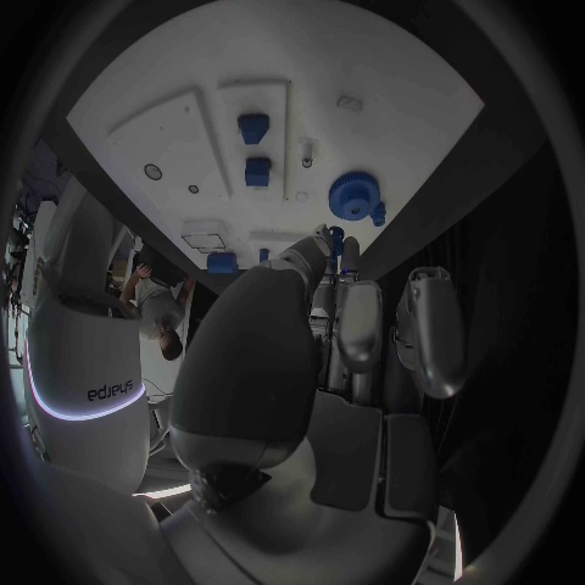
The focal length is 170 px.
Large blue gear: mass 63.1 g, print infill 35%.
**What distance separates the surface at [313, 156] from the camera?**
13.9 cm

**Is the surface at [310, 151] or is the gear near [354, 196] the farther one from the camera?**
the gear near [354, 196]

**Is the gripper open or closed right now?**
Partly closed, fingers curled unevenly

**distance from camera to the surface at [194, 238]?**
22.5 cm

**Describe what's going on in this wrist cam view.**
A grey multi-fingered robot hand is reaching toward a white board that holds blue parts, including a toothed gear and some blocks. A white robot body with a lit strip is on the left, and a person appears upside down behind it. The surroundings are mostly dark.

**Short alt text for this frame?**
Robot hand reaching toward blue parts on a white board

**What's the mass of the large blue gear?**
63.1 g

